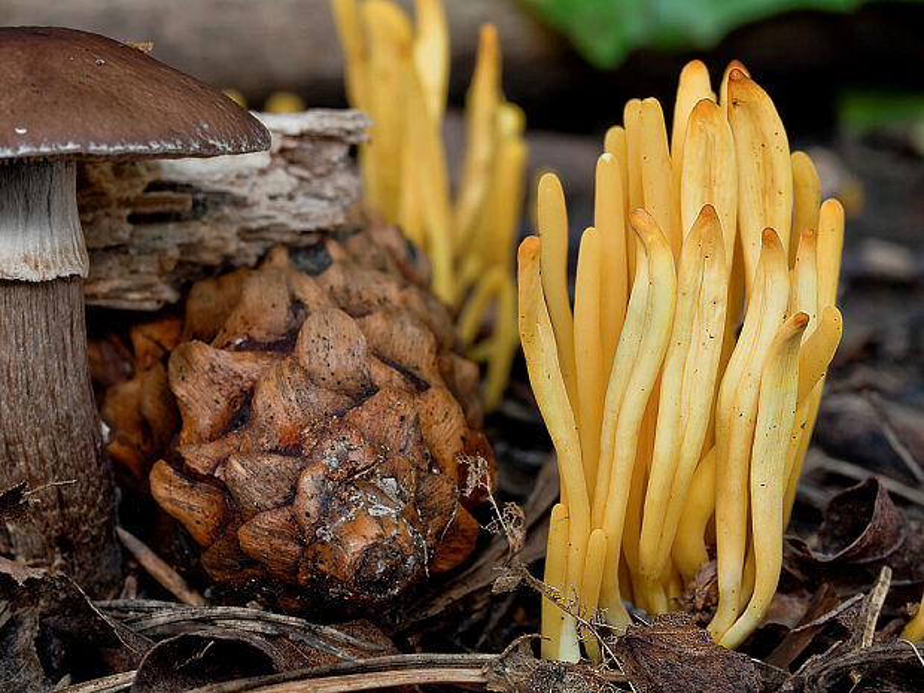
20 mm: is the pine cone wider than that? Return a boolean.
True
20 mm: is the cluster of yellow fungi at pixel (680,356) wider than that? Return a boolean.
True
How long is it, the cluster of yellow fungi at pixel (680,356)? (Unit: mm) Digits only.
73
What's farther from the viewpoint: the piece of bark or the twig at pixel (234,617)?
piece of bark
